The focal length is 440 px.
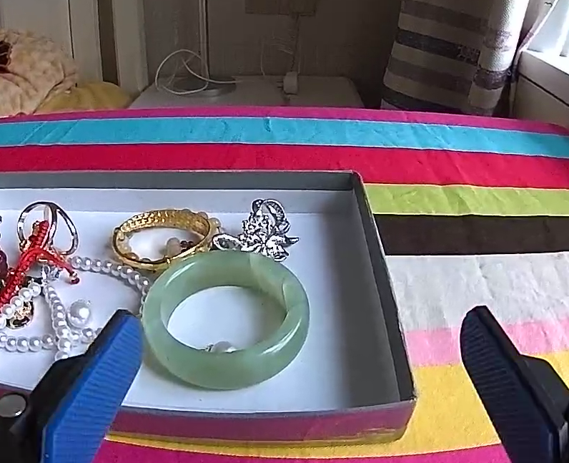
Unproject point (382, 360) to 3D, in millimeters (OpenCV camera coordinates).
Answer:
(42, 57, 186)

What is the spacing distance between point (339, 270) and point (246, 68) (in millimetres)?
946

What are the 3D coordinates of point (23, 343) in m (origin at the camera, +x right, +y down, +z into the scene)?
(-0.131, 0.058, 0.189)

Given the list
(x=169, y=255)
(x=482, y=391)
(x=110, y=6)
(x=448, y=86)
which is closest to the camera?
(x=482, y=391)

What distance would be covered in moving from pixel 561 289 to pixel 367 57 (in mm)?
958

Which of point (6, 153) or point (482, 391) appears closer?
point (482, 391)

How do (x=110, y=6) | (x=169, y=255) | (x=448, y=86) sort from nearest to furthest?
(x=169, y=255) < (x=448, y=86) < (x=110, y=6)

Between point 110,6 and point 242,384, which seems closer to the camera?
point 242,384

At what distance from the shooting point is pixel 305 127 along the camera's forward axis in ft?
1.396

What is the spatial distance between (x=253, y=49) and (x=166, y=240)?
0.910 meters

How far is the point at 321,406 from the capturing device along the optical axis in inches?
6.94

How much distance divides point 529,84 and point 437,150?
0.996 ft

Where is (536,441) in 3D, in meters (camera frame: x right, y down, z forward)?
(0.046, 0.041, 0.066)

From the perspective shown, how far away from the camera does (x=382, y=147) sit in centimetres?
39.3

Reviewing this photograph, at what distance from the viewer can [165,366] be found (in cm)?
18.3

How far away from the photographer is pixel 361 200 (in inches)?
10.32

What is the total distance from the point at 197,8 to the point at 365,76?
47.0cm

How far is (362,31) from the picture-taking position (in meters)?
1.017

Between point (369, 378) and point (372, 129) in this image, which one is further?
point (372, 129)

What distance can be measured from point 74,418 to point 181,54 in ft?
3.518

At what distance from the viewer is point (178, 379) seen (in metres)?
0.186

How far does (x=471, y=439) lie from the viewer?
16.0cm

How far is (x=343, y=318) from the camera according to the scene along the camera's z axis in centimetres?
21.7
